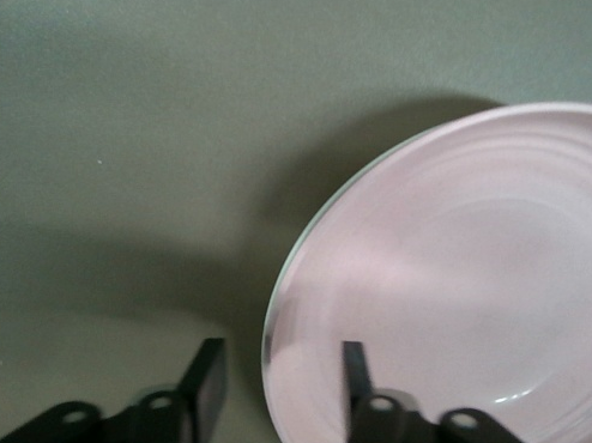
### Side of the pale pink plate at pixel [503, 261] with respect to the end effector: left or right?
In this image, the pale pink plate at pixel [503, 261] sits on the gripper's right.

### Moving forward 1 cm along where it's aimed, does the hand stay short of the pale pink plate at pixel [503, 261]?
yes

